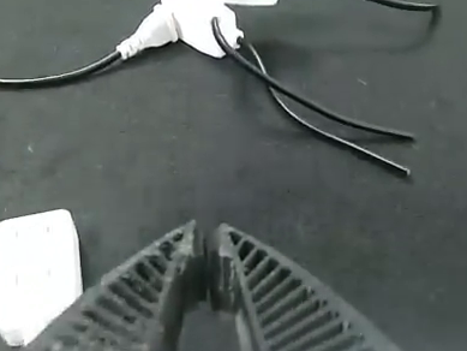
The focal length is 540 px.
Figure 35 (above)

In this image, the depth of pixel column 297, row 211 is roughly 24.4 centimetres.
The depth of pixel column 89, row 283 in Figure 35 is 22.7 centimetres.
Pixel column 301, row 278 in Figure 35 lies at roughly 10.9 centimetres from the camera.
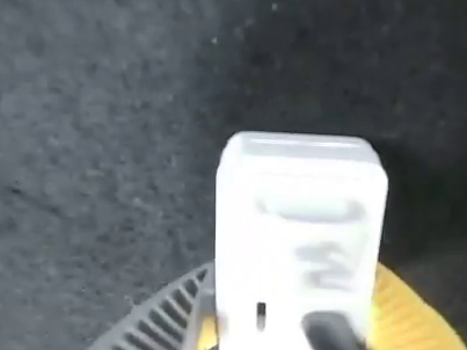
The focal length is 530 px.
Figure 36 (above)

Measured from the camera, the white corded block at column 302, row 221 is 9.1 centimetres away.
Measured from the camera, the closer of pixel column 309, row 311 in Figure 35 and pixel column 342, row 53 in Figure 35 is pixel column 309, row 311 in Figure 35.
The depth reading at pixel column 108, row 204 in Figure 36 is 11.7 centimetres.
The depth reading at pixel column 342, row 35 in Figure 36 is 9.3 centimetres.
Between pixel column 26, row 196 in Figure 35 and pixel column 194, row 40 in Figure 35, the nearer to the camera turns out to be pixel column 26, row 196 in Figure 35.
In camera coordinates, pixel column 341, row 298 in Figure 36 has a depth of 9.8 centimetres.
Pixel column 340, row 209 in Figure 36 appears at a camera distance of 9.0 centimetres.
